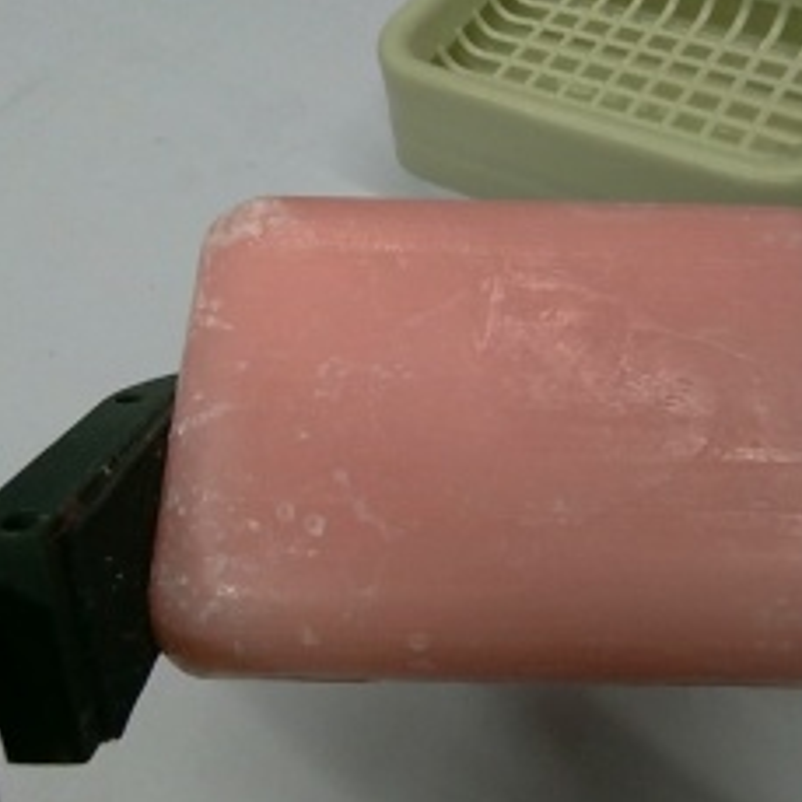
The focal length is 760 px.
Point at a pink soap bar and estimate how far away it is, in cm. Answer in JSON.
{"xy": [541, 467], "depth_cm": 7.3}
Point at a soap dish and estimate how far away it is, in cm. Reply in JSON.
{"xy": [593, 82], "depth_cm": 19.6}
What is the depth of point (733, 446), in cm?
7.4
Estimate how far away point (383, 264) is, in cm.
8.2
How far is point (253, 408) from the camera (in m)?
0.07
